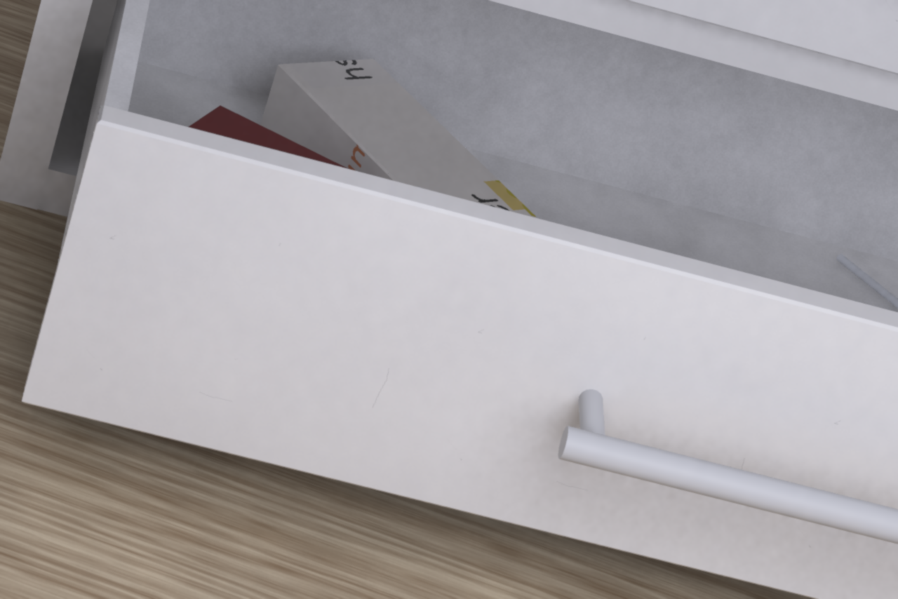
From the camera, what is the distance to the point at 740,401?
1.086 meters

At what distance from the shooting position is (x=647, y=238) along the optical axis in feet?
4.289

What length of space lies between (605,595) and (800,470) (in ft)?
0.265

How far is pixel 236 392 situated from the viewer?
1086mm

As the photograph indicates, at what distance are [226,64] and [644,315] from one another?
299mm

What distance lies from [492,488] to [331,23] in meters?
0.267

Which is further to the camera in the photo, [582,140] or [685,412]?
[582,140]

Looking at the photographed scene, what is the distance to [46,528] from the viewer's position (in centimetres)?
106.7

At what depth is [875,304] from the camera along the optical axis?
1.316m

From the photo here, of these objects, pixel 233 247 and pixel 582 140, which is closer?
pixel 233 247

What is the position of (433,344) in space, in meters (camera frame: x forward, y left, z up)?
(1.076, 0.005, -0.014)

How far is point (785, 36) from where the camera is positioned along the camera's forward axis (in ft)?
3.875

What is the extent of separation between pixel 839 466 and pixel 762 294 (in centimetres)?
7.1

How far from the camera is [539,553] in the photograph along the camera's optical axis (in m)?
1.136

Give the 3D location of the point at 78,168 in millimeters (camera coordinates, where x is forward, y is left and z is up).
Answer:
(1221, 135, 48)

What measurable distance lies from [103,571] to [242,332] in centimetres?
8.9

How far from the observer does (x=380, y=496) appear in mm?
1137

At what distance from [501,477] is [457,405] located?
32 mm

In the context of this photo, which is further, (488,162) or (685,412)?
(488,162)

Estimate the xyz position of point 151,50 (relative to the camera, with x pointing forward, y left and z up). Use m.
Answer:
(1.307, 0.117, 0.097)

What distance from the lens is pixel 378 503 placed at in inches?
44.61
